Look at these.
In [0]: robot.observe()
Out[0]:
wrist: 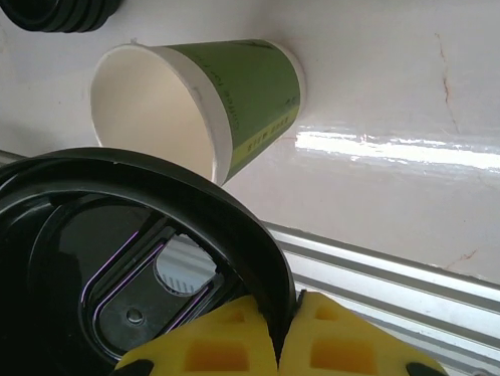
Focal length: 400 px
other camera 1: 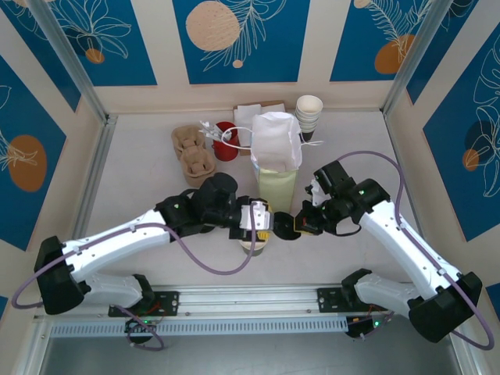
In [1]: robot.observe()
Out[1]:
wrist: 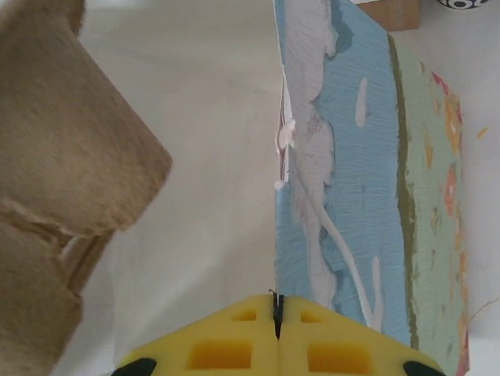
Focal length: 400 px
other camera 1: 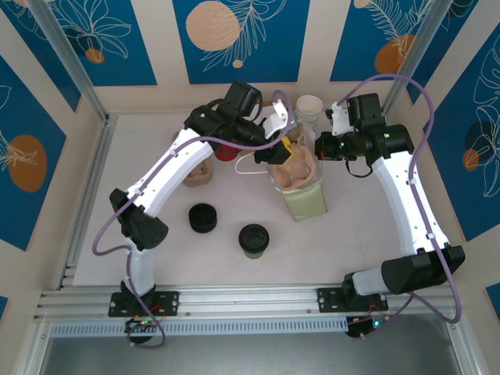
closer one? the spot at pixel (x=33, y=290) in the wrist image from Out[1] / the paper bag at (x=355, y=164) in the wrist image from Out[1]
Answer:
spot at pixel (x=33, y=290) in the wrist image from Out[1]
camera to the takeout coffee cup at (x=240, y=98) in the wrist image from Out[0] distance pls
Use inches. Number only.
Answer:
7
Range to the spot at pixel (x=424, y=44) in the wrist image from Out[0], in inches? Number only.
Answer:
8
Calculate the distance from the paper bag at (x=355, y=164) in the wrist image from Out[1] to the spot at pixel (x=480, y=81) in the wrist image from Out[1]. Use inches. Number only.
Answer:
11
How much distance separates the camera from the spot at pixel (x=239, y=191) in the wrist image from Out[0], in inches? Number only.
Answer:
13
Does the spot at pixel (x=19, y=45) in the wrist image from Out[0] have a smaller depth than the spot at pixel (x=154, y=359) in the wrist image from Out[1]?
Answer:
Nope.
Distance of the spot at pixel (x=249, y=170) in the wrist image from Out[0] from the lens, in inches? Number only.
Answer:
12
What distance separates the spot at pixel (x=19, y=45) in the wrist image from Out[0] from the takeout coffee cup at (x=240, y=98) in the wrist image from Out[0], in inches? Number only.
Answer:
15
